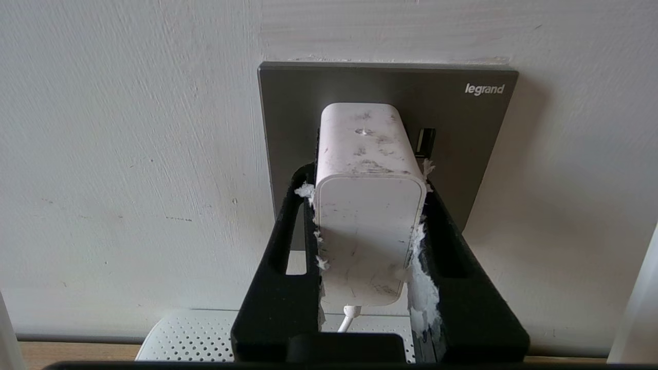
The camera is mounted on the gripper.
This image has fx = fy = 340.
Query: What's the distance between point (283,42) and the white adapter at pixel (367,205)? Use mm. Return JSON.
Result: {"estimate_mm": 63}
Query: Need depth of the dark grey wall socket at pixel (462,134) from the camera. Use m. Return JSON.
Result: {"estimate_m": 0.123}
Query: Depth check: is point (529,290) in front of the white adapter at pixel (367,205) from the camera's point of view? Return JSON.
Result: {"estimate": false}
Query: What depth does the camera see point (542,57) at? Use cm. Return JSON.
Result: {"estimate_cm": 11.7}
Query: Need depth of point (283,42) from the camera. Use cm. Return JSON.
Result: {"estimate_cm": 11.3}
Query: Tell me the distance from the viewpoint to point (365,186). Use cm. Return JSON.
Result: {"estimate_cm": 9.0}
